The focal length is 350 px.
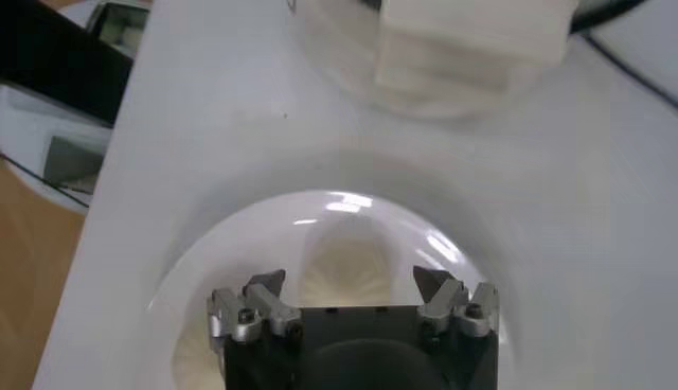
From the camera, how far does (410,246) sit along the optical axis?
314mm

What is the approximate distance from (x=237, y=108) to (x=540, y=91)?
31.1 cm

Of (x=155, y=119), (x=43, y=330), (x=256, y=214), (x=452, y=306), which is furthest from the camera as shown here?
(x=43, y=330)

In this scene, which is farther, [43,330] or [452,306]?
[43,330]

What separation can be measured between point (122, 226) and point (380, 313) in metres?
0.28

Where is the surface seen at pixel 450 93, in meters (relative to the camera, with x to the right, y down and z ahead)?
(0.068, -0.066, 0.215)

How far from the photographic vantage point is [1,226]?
41.78 inches

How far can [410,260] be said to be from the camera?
1.037 feet

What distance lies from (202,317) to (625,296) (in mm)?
392

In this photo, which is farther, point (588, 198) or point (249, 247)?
point (588, 198)

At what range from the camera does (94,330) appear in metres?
0.31

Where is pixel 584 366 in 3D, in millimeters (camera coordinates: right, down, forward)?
(224, 152, 319)

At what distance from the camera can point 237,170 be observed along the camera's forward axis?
335 millimetres

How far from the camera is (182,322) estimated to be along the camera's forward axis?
29.8 centimetres

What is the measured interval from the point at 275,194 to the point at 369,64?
0.16m

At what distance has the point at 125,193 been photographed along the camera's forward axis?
1.075 ft

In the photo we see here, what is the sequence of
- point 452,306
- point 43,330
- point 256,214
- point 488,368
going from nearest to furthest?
point 488,368 → point 452,306 → point 256,214 → point 43,330

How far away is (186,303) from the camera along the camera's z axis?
0.974 ft

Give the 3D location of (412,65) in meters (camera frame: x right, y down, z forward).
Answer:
(0.039, -0.074, 0.189)

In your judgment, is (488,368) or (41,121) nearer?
(488,368)

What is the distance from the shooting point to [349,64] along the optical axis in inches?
14.01

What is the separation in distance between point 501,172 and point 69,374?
1.432 ft

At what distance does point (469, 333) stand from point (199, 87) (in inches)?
12.85
